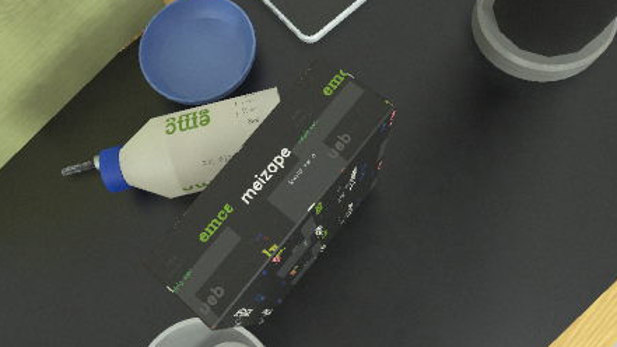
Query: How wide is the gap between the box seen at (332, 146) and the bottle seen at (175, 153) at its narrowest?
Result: 0.4 centimeters
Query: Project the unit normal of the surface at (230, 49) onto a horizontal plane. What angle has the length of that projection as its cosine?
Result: 90 deg
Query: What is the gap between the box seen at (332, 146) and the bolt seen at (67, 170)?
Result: 11.8 centimeters
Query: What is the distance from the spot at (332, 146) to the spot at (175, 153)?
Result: 13.9 centimeters
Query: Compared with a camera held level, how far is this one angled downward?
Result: 75 deg
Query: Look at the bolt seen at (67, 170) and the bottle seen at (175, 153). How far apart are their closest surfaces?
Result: 1.4 centimeters
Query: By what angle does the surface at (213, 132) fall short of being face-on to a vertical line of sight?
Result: 2 deg
